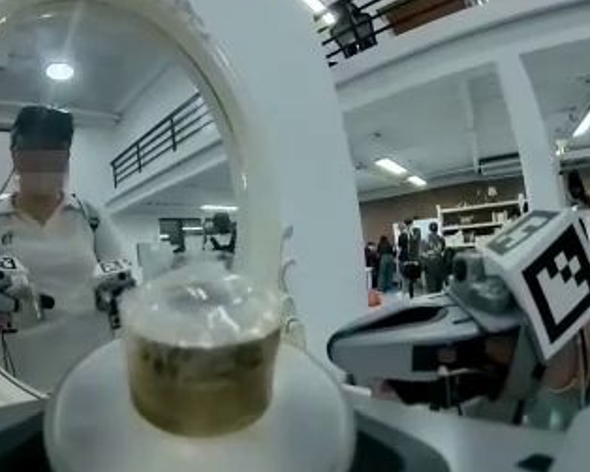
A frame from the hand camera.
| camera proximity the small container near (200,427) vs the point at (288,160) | the small container near (200,427) |
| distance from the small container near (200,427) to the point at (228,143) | 492mm |
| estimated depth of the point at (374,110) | 3345mm |
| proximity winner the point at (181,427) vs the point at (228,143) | the point at (181,427) |
